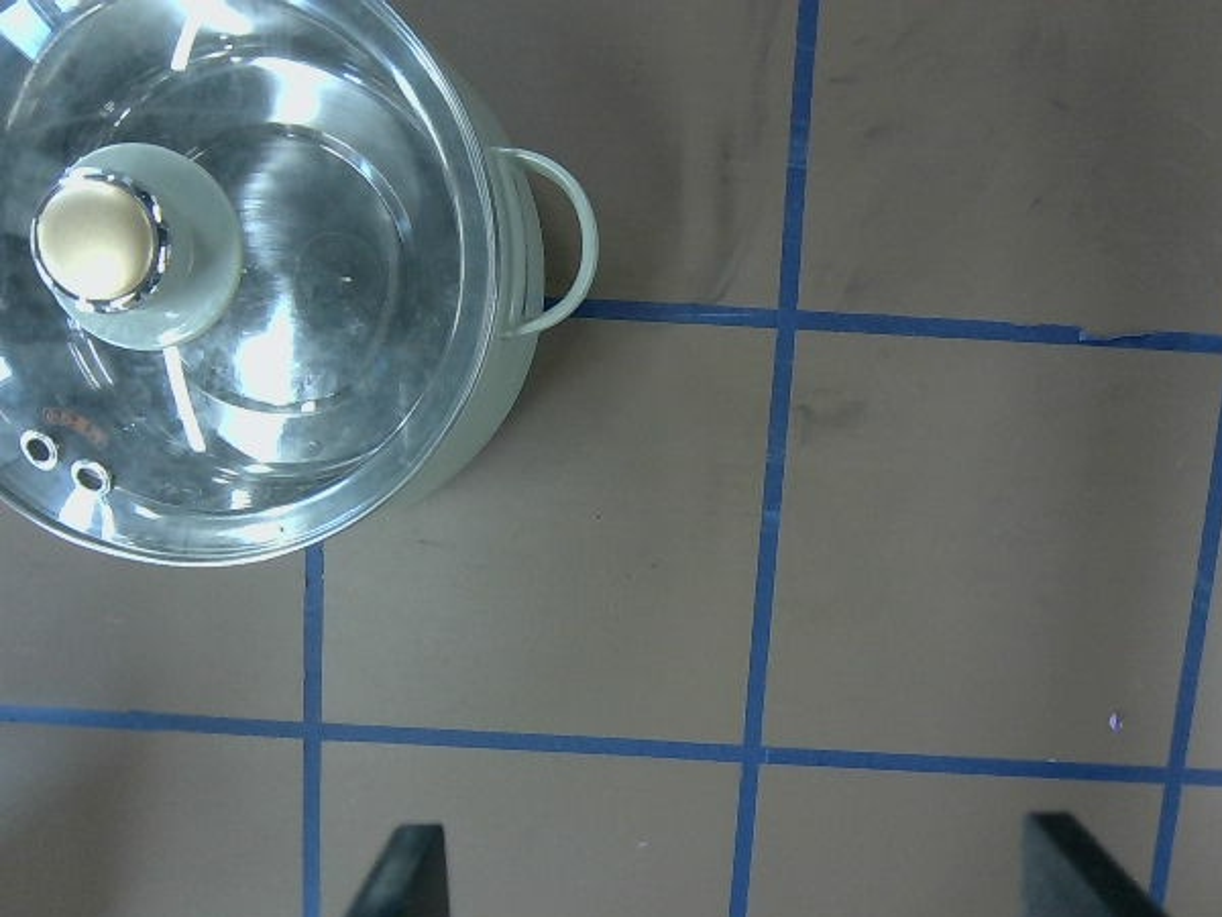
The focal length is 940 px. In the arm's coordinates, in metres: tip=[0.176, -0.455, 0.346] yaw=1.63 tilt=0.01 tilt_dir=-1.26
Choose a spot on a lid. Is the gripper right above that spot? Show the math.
Lid: at (251, 398)
Where the gripper would land: (687, 535)
Gap right in the image: about -0.183 m
Gap up in the image: about 0.077 m
Image right, in the arm's axes = (cos(yaw), sin(yaw)) = (cos(1.63), sin(1.63)) = (-0.059, 0.998)
Image up, in the arm's axes = (-sin(yaw), cos(yaw)) = (-0.998, -0.059)
Move = gap right * image right + gap up * image up = -0.183 * (-0.059, 0.998) + 0.077 * (-0.998, -0.059) = (-0.066, -0.187) m
New position = tip + move = (0.176, -0.455) + (-0.066, -0.187) = (0.110, -0.642) m
Length of the move = sqrt((-0.066)^2 + (-0.187)^2) = 0.198 m
Lined up (within 0.02 m)? 0.198 >= 0.02, so no
